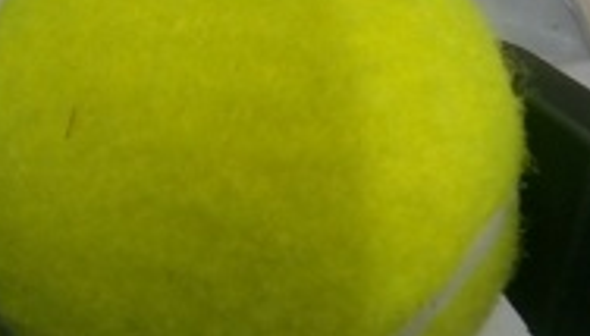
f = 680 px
Relative to the camera, the yellow tennis ball at <221, 152> sits at a depth of 67 millimeters.
The scene depth at the spot at pixel <396, 161> is 72 millimeters.
The distance from the camera to the spot at pixel <321, 215> is 69 millimeters.
The z-distance from the camera to the spot at pixel <406, 299> is 73 millimeters.
The depth of the spot at pixel <142, 259> is 66 millimeters.
